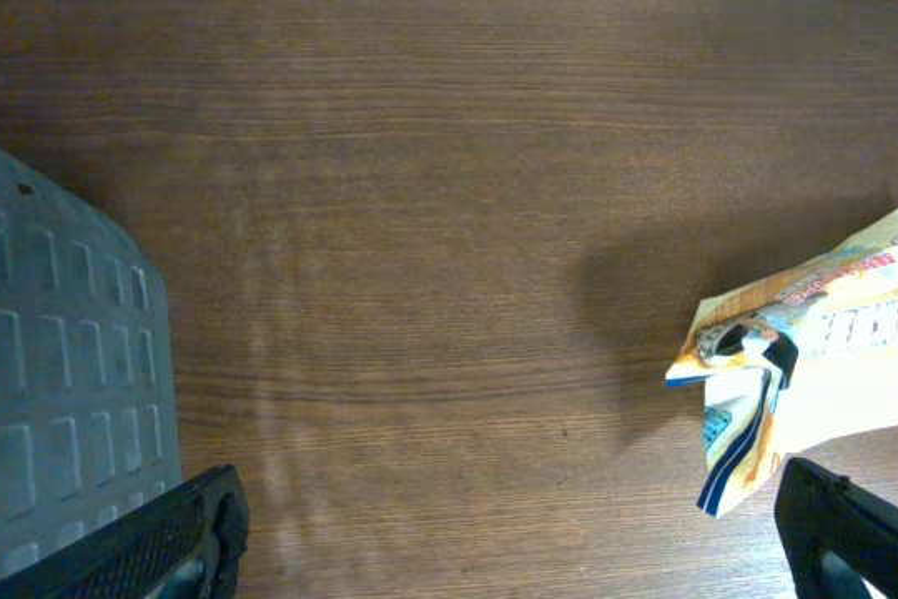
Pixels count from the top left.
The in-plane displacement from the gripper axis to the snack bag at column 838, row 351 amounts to 0.179 metres right and 0.084 metres down.
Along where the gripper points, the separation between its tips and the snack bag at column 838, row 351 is 0.184 metres.
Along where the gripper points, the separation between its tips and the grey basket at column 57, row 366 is 0.103 metres.
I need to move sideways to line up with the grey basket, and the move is 0.177 metres left.
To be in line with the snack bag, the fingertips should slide 0.179 metres right.
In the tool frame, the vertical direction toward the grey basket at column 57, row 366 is down.
